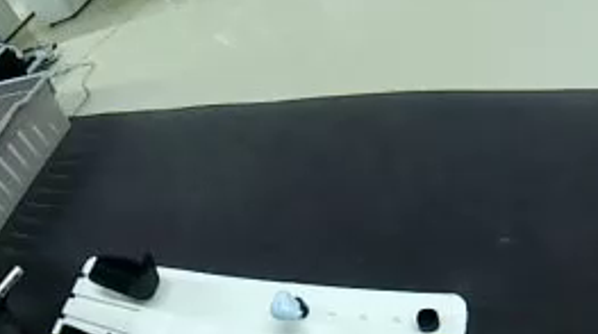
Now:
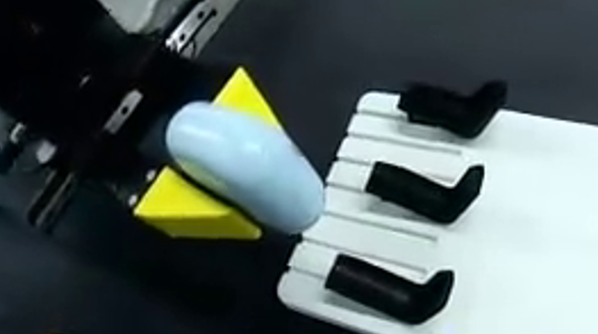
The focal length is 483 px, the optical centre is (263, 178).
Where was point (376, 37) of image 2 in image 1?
[118, 200]
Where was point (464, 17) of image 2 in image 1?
[188, 171]
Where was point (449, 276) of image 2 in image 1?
out of view
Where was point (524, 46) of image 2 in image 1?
[226, 197]
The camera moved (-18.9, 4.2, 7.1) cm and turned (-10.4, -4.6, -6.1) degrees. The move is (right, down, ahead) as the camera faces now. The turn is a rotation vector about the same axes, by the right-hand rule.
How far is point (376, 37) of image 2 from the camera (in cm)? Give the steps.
In image 1: (118, 200)
Lens distortion: too large to triangulate
Depth by eye ≈ 36.9 cm
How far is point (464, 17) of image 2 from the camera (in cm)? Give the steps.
In image 1: (188, 171)
Lens distortion: too large to triangulate
Depth by eye ≈ 34.6 cm
